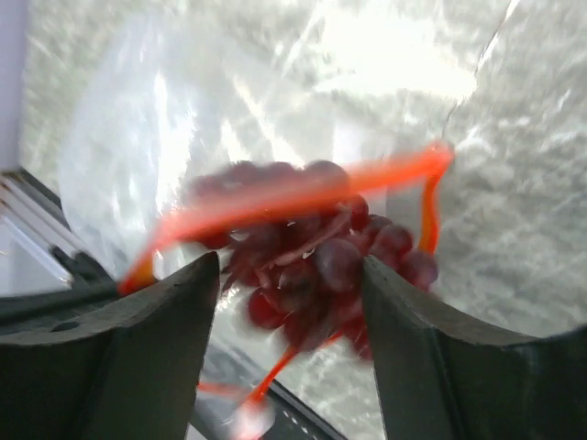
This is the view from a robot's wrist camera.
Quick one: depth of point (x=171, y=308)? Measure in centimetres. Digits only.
9.8
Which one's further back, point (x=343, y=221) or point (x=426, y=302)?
point (x=343, y=221)
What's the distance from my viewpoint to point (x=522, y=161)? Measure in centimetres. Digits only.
23.1
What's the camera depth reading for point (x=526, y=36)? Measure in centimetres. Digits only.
21.7
